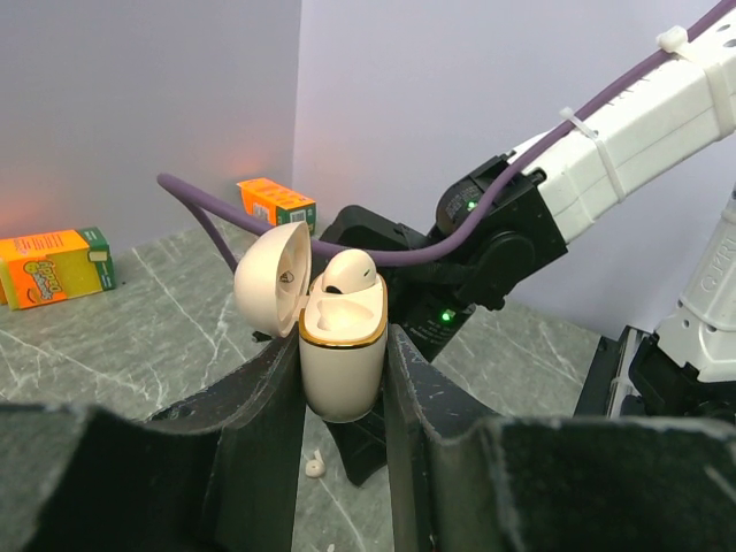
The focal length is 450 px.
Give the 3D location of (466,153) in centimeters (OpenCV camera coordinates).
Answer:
(16.9, -21.2, 75.9)

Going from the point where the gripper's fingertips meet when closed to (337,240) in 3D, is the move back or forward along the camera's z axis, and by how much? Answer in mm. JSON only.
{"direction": "forward", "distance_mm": 129}

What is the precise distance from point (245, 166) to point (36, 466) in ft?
3.00

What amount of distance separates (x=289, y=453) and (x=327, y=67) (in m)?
0.86

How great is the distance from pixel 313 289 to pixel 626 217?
0.67 meters

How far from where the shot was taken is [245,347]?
57.0cm

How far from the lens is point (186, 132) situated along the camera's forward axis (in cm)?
75.5

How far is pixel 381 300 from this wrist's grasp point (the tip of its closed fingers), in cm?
2.9

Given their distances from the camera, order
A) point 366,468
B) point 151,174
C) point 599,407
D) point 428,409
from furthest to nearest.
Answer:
point 151,174 > point 599,407 > point 366,468 > point 428,409

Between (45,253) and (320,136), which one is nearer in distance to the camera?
(45,253)

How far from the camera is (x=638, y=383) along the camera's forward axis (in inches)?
17.25

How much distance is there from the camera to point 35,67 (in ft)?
1.81

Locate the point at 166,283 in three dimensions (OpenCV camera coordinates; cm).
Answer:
(-30.0, 0.7, 67.3)

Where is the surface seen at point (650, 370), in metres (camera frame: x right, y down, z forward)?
(0.270, 0.088, 0.425)

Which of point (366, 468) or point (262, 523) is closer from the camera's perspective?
point (262, 523)

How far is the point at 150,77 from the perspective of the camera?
0.67 m

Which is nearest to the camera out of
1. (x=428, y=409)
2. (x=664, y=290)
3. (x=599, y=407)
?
(x=428, y=409)

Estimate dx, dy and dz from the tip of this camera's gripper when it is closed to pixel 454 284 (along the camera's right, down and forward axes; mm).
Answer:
(63, -14, 142)

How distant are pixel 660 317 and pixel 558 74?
399mm

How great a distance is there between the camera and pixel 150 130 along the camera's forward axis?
0.70 m

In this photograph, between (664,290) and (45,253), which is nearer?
(45,253)

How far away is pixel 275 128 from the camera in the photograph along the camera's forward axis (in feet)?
2.97

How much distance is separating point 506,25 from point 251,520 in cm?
74.7

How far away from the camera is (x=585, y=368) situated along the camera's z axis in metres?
0.62

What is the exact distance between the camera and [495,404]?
53.5cm

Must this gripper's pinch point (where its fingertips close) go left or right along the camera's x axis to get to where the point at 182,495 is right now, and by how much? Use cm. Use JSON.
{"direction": "left", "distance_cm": 1.6}

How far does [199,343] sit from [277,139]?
0.51 meters
